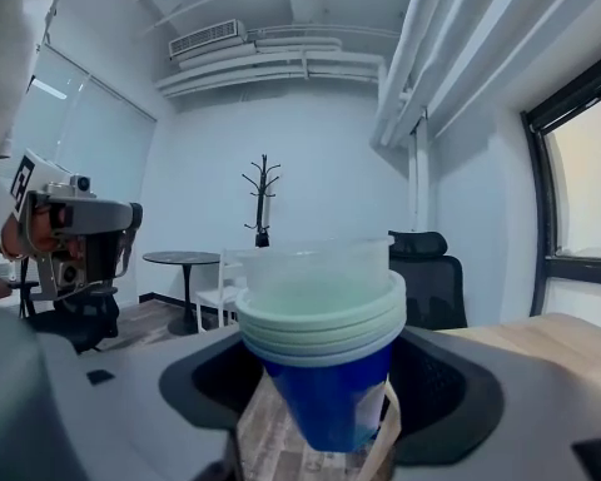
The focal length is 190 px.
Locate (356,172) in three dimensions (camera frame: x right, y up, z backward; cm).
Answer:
(55.5, 69.4, -179.5)

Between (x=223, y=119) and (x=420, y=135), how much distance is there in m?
2.22

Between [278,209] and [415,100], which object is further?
[278,209]

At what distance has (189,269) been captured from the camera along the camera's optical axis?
68.48 inches

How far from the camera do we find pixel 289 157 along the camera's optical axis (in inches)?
75.25

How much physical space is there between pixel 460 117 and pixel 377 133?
739 millimetres

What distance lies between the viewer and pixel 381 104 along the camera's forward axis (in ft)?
3.81

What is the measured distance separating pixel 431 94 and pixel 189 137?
8.787ft

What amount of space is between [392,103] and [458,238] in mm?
1075

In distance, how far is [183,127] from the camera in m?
2.21

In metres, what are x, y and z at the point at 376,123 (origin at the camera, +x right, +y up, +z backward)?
(0.634, 1.018, -1.393)

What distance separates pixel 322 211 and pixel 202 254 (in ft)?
4.22

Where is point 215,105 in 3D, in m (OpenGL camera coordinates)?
(-1.166, 1.757, -2.125)

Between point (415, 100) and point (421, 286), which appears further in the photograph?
point (415, 100)

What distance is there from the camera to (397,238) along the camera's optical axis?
96.1 centimetres

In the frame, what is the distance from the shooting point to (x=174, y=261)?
1.39 metres

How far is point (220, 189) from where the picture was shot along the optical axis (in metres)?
2.04

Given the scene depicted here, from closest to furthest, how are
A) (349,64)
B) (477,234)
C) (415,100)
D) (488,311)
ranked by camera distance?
(488,311)
(477,234)
(415,100)
(349,64)

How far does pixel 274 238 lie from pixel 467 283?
166.8 centimetres

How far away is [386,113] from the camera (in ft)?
3.98

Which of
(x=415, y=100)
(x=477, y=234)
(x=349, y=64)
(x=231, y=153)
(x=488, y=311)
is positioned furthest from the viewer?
(x=231, y=153)

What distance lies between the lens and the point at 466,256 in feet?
3.04

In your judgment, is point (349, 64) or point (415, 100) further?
point (349, 64)
